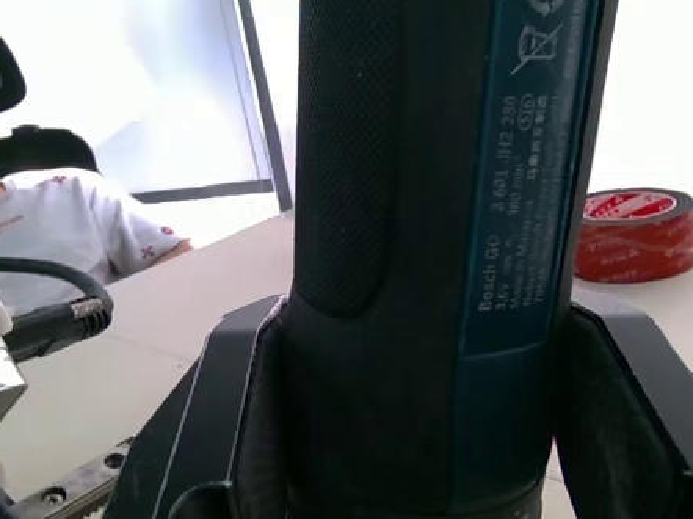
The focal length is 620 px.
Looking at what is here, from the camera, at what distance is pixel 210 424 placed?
0.208ft

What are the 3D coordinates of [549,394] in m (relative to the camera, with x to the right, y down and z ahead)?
(0.026, 0.017, 0.077)

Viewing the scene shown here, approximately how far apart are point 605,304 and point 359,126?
0.039 metres

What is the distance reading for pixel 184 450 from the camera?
6.1 centimetres

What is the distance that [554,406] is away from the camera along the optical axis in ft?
0.261

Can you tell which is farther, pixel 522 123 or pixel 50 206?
pixel 50 206

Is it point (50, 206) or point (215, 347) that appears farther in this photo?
point (50, 206)

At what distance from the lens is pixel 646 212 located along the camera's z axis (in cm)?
58.3

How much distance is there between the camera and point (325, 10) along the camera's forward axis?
6.7cm

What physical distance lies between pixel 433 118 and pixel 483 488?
1.77 inches

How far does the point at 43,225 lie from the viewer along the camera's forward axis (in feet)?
3.322

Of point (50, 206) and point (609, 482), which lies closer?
point (609, 482)

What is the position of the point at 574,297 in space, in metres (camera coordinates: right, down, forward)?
(0.030, 0.005, 0.081)

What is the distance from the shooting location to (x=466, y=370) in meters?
0.069

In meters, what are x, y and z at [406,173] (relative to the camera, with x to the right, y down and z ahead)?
(0.006, -0.009, 0.064)

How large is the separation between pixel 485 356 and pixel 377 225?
1.9 cm

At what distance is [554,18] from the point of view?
0.061 meters

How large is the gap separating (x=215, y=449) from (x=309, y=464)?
2.2 centimetres

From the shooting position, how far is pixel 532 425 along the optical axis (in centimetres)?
7.6

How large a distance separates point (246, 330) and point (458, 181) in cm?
3.3
